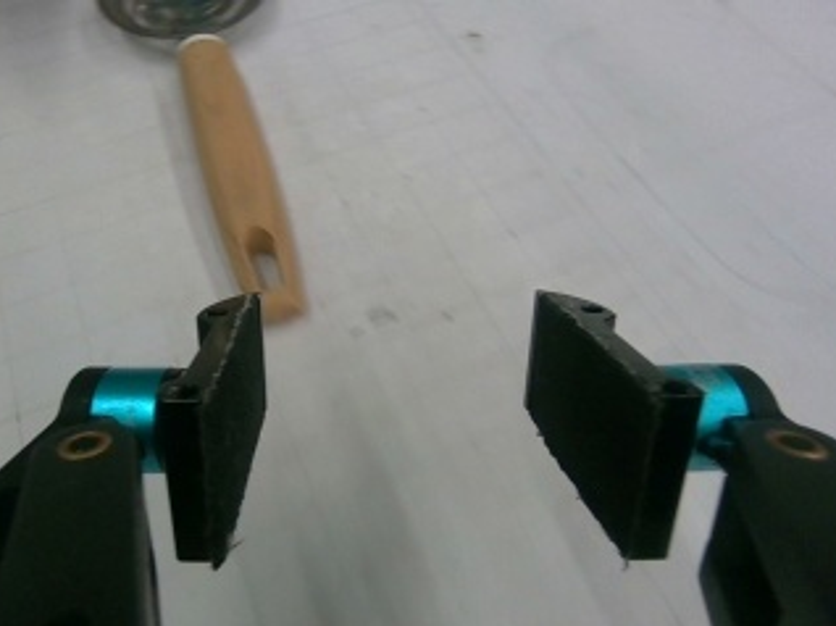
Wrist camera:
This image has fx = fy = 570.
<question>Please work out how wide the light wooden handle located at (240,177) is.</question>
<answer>about 2.4 cm</answer>
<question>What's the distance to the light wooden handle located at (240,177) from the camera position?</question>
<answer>about 18.7 cm</answer>
